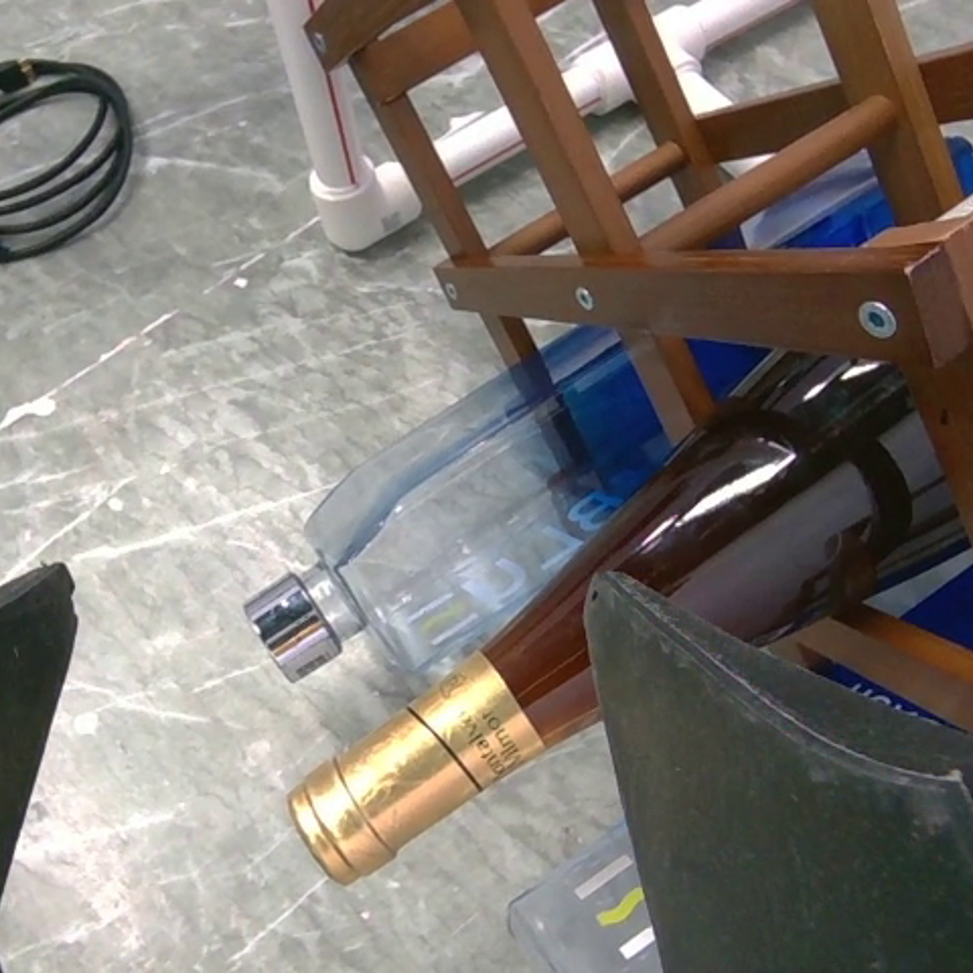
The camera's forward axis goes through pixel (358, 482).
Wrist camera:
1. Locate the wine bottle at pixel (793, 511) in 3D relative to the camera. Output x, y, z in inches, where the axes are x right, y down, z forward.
[4.2, 0.3, 8.4]
